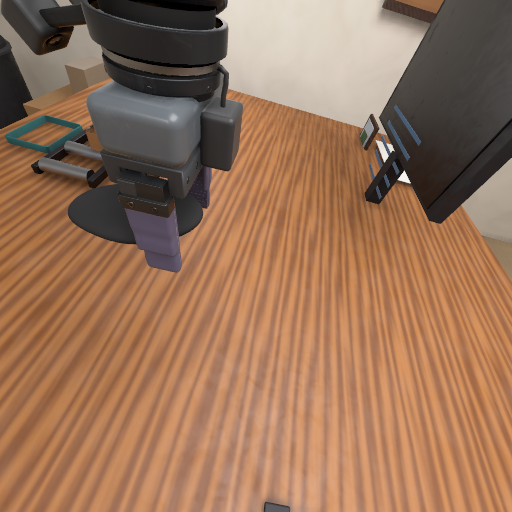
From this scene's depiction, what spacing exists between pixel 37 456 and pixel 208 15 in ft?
1.622

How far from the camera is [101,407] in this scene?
356 millimetres

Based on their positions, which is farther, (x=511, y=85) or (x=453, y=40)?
(x=453, y=40)

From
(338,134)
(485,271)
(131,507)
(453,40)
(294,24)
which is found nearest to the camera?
(131,507)

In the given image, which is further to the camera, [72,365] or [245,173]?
[245,173]

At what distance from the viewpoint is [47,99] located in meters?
1.340

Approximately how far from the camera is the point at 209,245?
0.592m

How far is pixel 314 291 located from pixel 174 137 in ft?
1.643

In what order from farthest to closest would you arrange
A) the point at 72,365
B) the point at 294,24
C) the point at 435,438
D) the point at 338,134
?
the point at 294,24, the point at 338,134, the point at 435,438, the point at 72,365

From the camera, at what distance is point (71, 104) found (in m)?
0.875

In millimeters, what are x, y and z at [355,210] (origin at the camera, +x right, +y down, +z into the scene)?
(335, -153, 819)

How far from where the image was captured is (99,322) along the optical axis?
43.0 cm

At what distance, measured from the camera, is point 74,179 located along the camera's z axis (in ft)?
2.100

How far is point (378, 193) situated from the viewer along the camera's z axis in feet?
2.629

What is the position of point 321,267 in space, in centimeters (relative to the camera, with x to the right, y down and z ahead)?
(16.8, 2.9, 62.2)

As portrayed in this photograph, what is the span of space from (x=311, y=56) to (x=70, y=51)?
5.670 ft

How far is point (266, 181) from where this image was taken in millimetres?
820

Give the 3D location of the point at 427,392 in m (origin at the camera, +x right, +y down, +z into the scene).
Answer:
(0.333, 0.265, 0.472)

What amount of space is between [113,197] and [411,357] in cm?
60.5

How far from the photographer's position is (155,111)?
11.9 centimetres

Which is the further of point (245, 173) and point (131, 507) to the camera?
point (245, 173)

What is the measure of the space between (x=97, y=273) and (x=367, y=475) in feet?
1.916

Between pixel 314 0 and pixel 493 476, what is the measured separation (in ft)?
6.844
